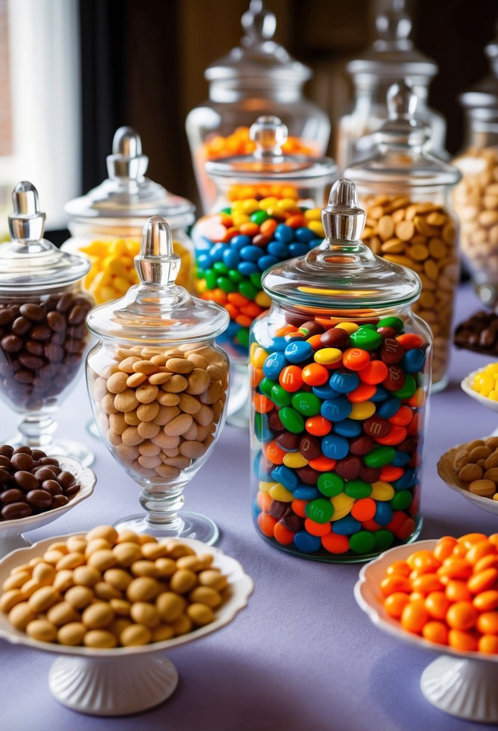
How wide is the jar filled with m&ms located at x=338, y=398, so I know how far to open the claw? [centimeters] 10.3
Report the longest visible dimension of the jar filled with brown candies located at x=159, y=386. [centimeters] 18.9
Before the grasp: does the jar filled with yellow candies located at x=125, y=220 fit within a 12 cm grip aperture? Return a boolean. true
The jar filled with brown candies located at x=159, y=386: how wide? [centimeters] 8.2
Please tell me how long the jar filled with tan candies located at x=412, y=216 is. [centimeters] 22.7
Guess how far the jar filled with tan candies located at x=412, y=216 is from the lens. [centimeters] 102.1
